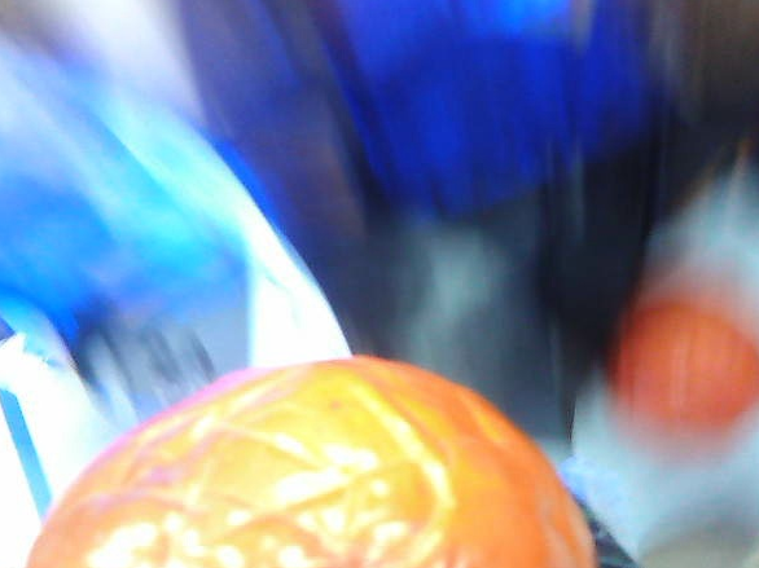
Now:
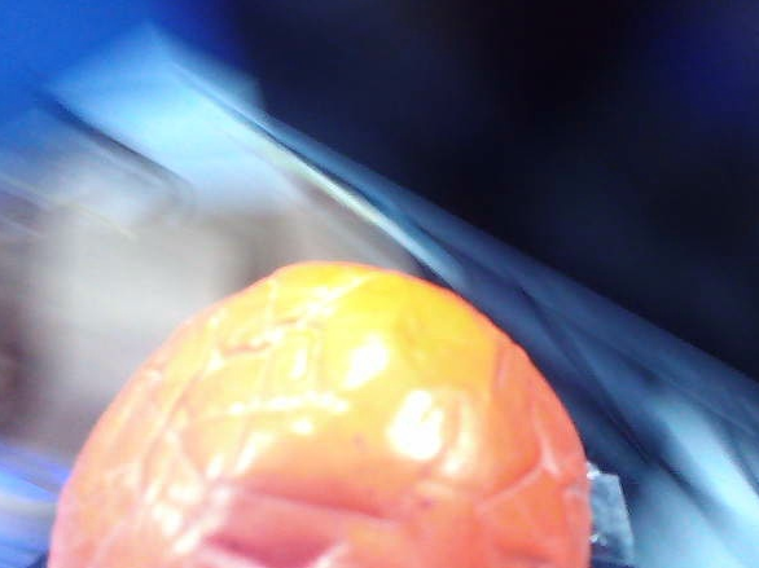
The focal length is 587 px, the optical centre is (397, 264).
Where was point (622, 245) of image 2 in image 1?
out of view
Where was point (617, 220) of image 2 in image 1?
out of view
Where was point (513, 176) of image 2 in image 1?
out of view
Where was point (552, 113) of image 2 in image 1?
out of view
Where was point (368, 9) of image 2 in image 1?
out of view
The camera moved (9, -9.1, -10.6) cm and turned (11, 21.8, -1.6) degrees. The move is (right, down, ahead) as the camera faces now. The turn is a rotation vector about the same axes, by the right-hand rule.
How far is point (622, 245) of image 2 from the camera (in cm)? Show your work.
Same point in image 1: out of view, so can't triangulate
Depth by eye ~ 33.7 cm
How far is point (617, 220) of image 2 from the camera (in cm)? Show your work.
Same point in image 1: out of view, so can't triangulate
Depth by eye ~ 32.6 cm
